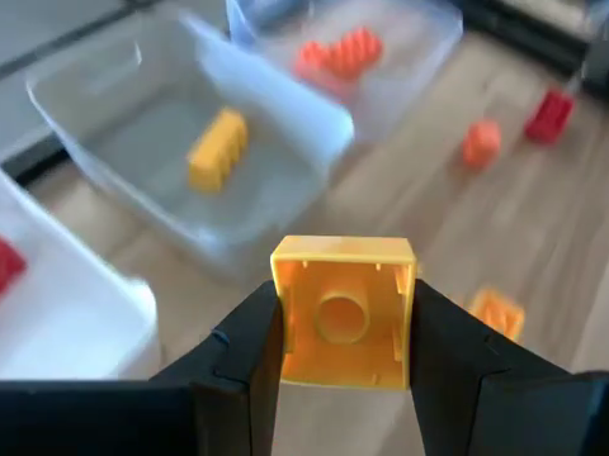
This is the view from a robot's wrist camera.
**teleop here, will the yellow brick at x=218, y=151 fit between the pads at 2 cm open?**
No.

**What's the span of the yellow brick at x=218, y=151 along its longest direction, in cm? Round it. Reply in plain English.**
About 7 cm.

